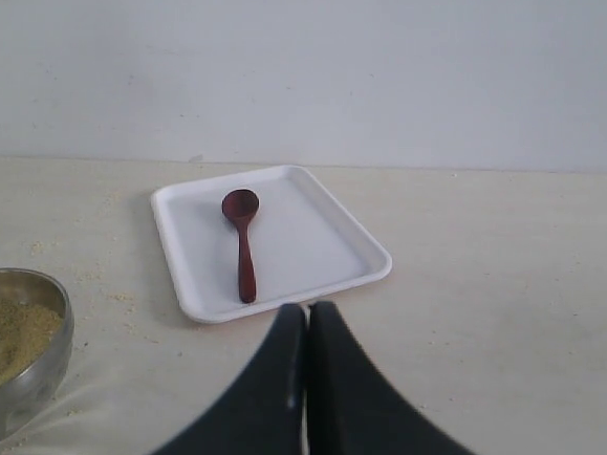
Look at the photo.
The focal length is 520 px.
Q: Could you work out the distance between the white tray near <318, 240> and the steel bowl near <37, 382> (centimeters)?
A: 29.1
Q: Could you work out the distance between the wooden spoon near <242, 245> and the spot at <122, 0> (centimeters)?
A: 33.4
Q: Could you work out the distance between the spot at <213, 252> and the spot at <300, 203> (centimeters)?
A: 13.2
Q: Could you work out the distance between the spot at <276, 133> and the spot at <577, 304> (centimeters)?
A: 40.2
